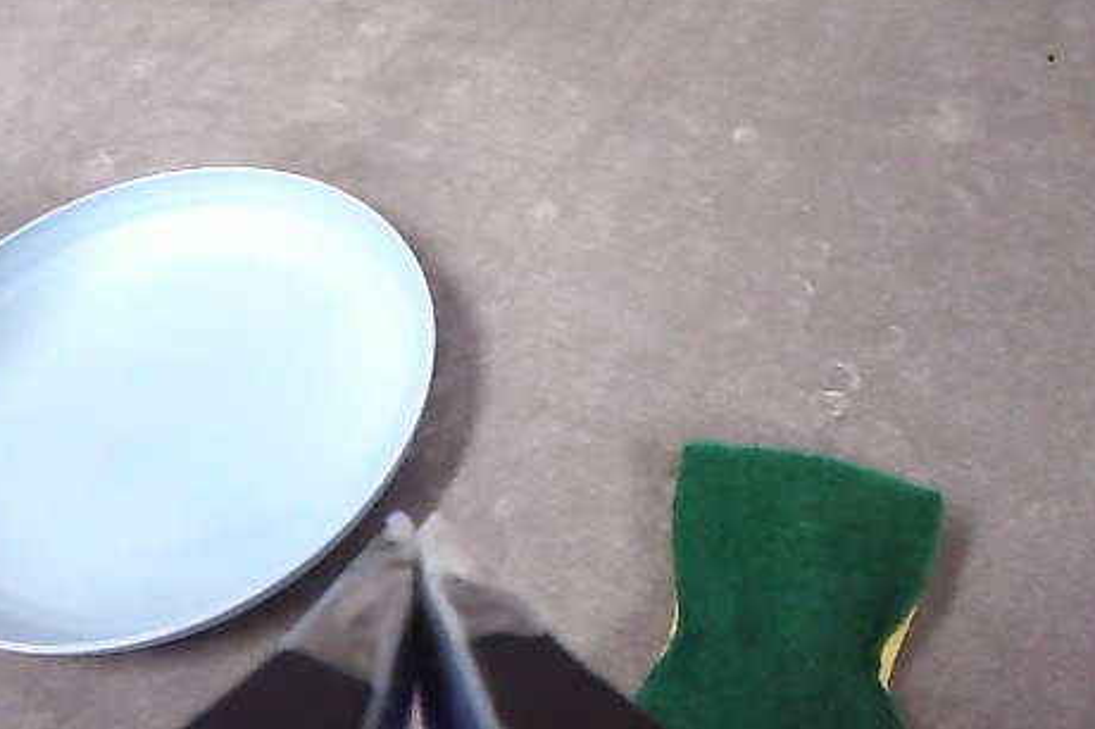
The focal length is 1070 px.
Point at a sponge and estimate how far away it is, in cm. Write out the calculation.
Location: (805, 551)
Edge pixels: (677, 594), (908, 626)
Size in pixels = sqrt((908 - 677)^2 + (626 - 594)^2) = 233 px
Physical size: about 5.7 cm
Depth = focal length * physical size / size in pixels = 1070 * 5.7 / 233 = 26.2 cm
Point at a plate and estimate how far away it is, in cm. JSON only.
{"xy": [158, 396], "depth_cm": 38.0}
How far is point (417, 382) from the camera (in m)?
0.346
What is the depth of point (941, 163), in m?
0.395
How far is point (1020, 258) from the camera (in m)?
0.361
